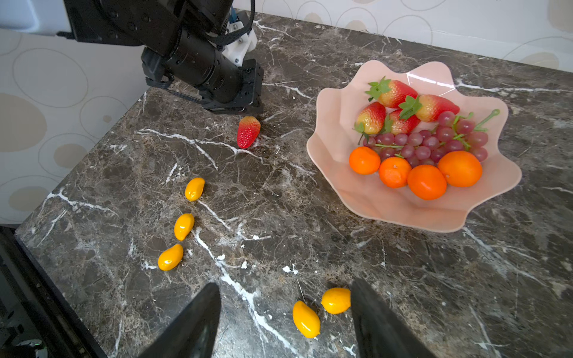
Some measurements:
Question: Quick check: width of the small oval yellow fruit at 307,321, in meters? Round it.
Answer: 0.03 meters

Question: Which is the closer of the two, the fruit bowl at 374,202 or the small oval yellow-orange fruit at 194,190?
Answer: The fruit bowl

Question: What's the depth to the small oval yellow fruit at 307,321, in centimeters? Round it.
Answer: 24 centimeters

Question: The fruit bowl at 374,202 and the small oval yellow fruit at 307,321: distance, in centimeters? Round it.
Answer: 16 centimeters

